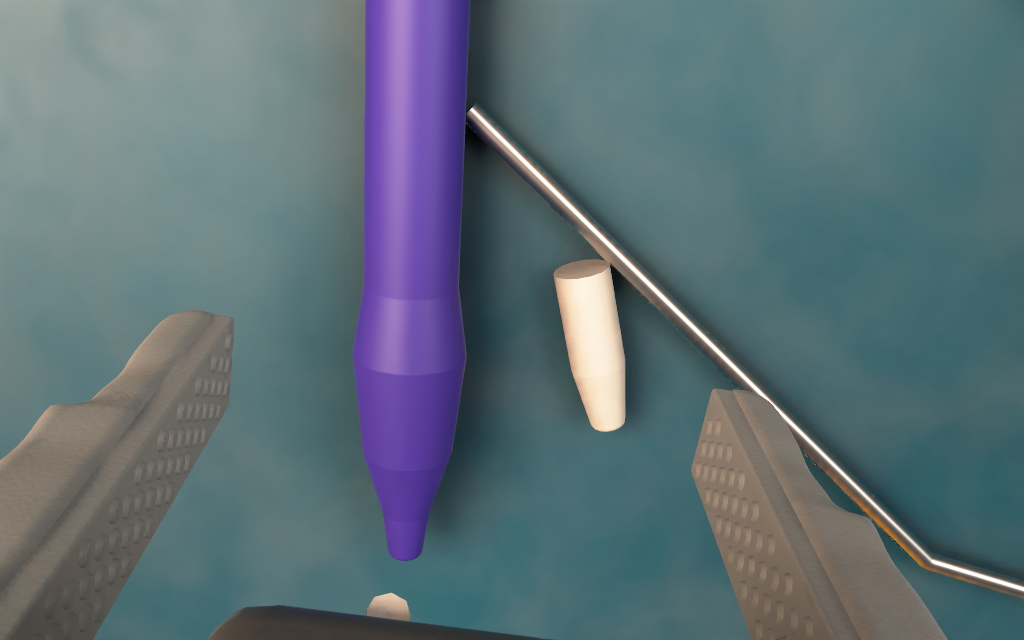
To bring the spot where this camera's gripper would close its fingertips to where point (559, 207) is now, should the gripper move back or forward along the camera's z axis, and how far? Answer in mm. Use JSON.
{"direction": "forward", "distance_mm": 100}

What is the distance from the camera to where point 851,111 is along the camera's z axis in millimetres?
269

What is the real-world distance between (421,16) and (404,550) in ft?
0.497

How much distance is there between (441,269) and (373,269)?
0.018 meters

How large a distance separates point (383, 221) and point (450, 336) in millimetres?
36

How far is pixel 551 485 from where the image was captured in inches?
12.15

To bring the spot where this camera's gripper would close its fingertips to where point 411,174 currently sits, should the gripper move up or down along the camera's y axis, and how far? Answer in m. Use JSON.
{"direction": "up", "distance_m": 0.049}

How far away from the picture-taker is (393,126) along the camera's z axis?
0.242m

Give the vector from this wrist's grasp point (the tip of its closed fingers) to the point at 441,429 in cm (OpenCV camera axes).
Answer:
(-1.2, 1.7, 10.3)

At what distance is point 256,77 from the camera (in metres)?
0.263

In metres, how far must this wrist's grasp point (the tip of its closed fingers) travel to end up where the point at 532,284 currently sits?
0.120

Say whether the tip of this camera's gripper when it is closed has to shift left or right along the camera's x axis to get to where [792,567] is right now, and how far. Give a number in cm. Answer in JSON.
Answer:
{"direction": "right", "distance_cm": 4.2}

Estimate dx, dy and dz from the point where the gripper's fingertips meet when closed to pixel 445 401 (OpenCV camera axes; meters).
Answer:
(-0.011, 0.009, 0.100)

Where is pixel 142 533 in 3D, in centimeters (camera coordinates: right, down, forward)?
(-4.6, 2.7, 12.3)

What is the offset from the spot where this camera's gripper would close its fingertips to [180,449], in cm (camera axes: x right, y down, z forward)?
(-4.0, 0.5, -2.9)

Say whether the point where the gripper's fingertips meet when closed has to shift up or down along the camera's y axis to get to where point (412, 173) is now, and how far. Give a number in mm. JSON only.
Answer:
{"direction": "up", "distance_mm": 50}

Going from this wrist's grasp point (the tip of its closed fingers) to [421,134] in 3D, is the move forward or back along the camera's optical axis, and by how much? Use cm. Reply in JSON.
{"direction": "forward", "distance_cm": 7.4}

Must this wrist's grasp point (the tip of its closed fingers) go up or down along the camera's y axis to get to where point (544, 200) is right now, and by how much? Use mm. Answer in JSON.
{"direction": "up", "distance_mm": 46}

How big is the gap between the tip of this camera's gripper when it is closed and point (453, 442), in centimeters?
11.8

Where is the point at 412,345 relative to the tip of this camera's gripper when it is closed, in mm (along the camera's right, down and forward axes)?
(-19, -6, 90)
